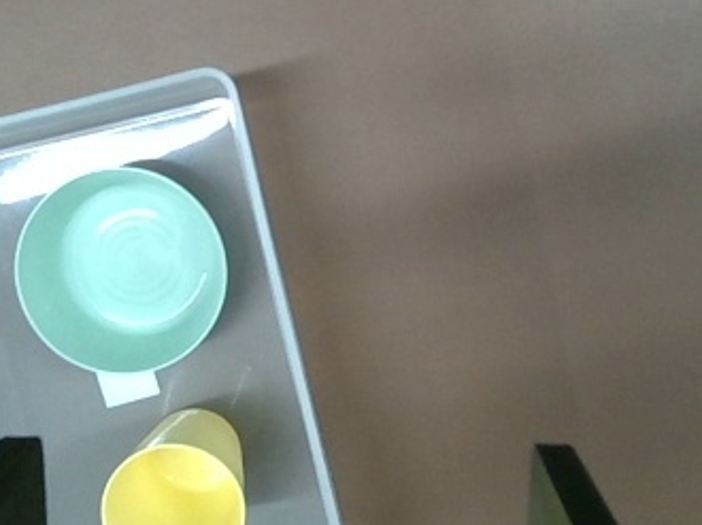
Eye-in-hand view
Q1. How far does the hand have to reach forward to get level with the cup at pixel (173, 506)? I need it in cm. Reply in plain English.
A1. Looking down the gripper's axis, the fingertips are behind the cup at pixel (173, 506) by 30.9cm.

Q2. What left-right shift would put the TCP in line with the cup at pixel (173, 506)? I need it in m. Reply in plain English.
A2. The horizontal offset in the image from the tool tip to the cup at pixel (173, 506) is 0.091m left.

